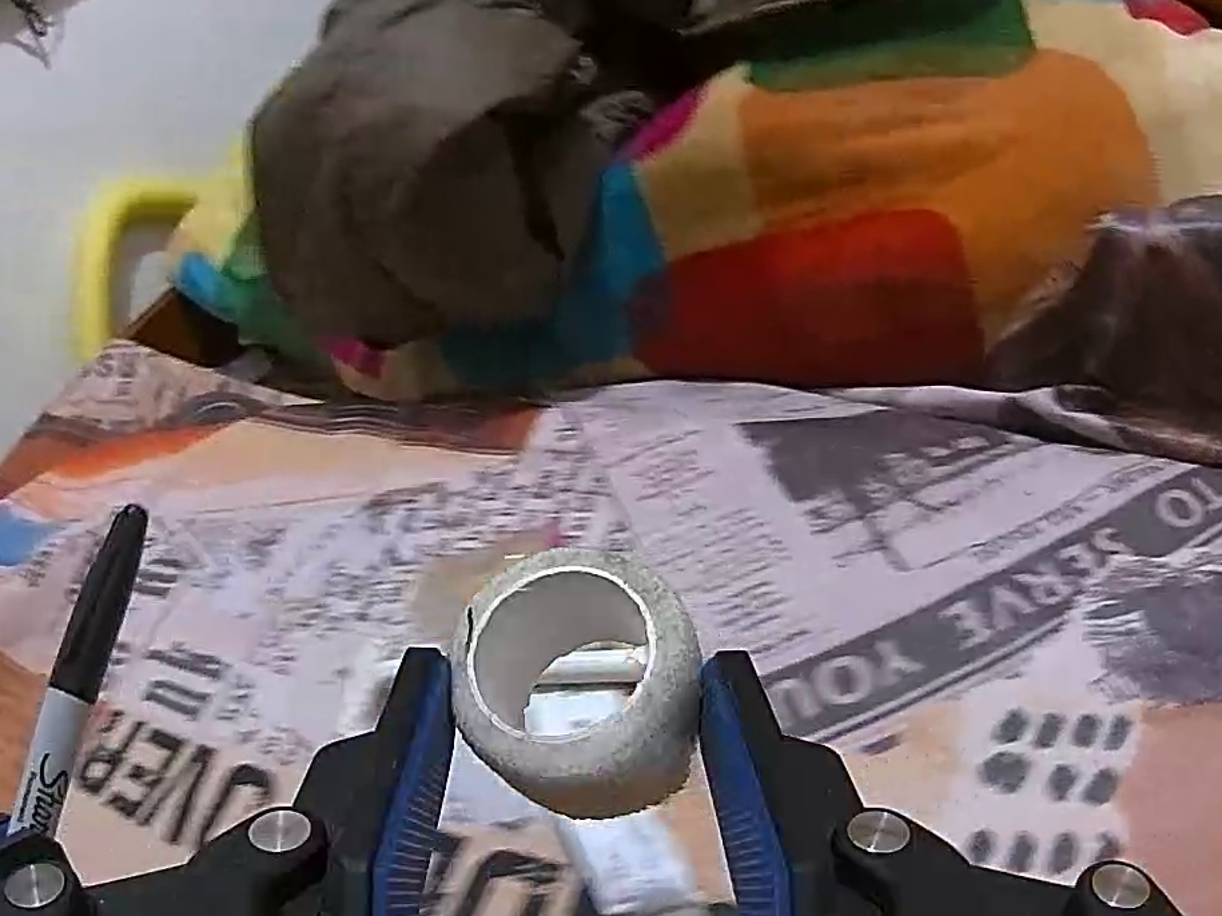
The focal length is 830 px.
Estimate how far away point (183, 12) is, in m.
1.22
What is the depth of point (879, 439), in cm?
27.9
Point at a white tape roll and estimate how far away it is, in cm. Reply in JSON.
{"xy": [564, 600], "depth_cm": 12.2}
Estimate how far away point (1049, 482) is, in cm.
23.5
